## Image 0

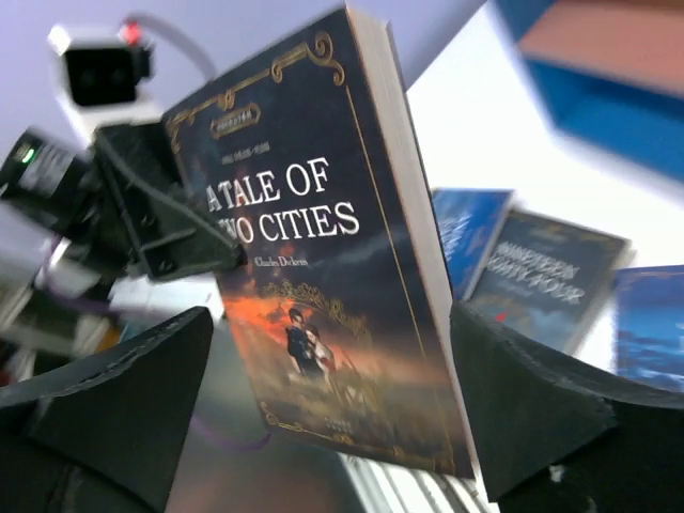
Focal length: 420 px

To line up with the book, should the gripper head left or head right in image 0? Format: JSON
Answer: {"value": "right"}
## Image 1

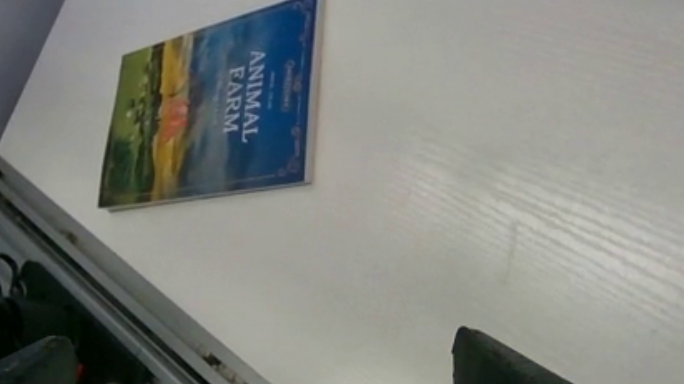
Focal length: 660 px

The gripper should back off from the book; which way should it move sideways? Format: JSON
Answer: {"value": "right"}
